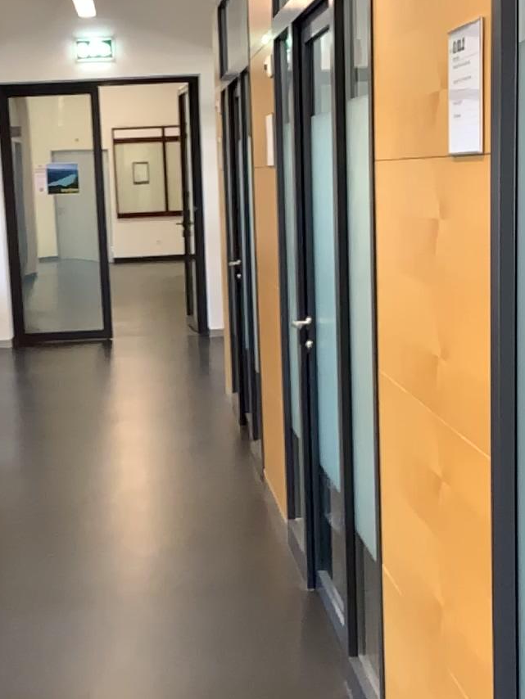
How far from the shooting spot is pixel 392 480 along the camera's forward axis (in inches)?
122

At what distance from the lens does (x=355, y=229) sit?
383 centimetres

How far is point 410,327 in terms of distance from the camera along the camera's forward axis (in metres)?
2.86

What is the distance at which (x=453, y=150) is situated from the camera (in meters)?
2.35

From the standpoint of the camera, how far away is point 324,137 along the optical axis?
4.43 m

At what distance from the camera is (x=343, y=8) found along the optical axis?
4.17m

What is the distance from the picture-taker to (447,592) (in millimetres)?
2580

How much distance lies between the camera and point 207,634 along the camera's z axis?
4.41 m
